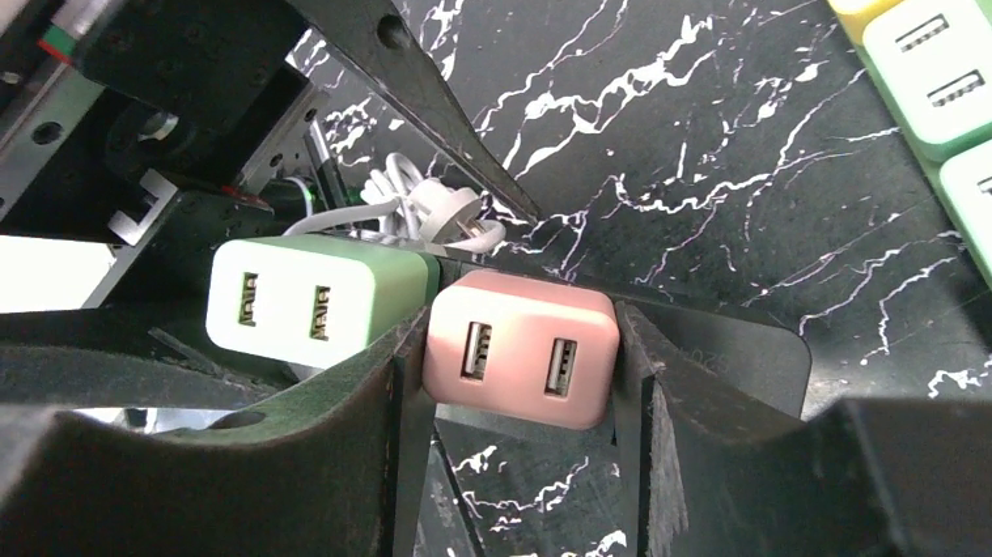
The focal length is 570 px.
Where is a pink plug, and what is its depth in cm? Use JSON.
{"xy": [521, 331], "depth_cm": 11.8}
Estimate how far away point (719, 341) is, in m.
0.169
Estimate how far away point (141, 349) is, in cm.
14.2
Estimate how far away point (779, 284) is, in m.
0.247
